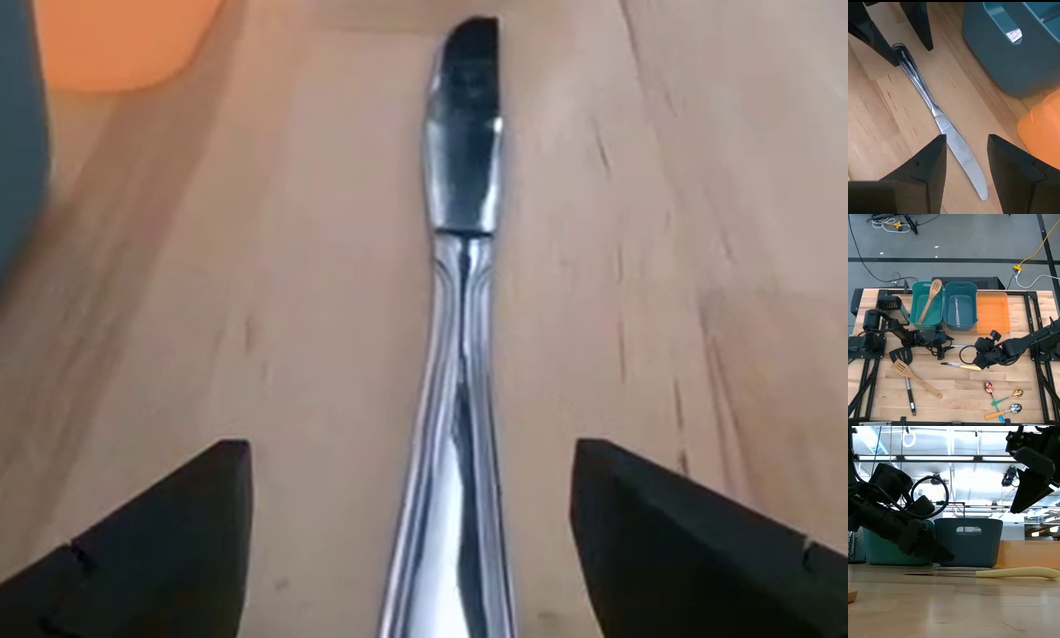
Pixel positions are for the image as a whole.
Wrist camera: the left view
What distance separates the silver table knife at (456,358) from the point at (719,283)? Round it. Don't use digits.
Six centimetres.
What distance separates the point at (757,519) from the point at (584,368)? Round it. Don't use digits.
Seven centimetres.
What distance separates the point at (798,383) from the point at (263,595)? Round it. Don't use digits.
Ten centimetres.
